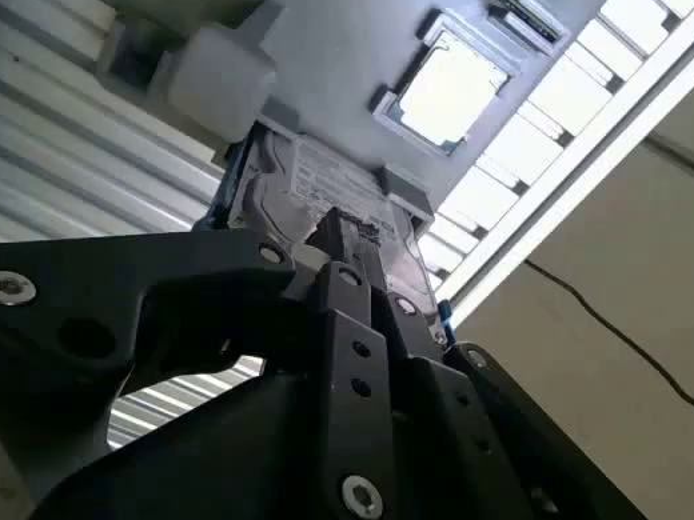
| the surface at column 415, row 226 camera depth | 308 mm |
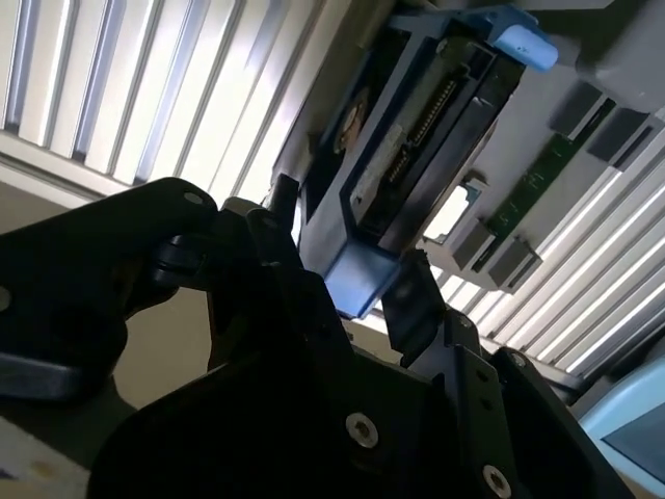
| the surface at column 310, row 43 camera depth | 242 mm |
